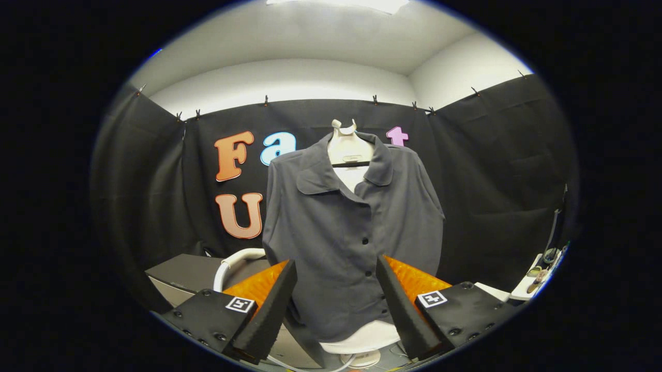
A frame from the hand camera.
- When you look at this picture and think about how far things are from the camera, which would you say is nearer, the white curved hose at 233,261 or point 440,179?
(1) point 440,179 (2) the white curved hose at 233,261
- (2)
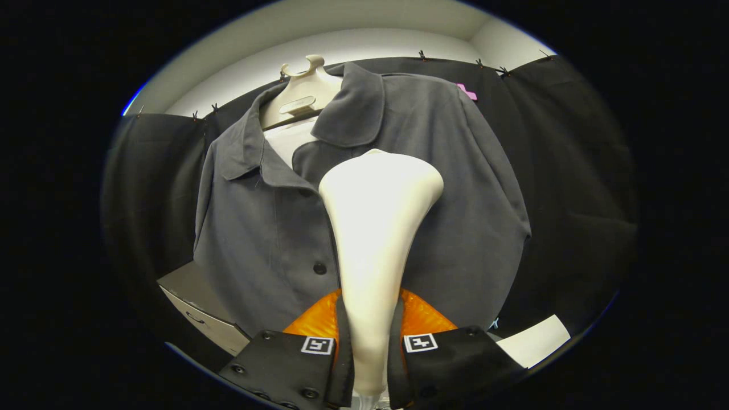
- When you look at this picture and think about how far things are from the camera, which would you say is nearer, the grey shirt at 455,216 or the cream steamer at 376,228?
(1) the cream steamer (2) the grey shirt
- (1)
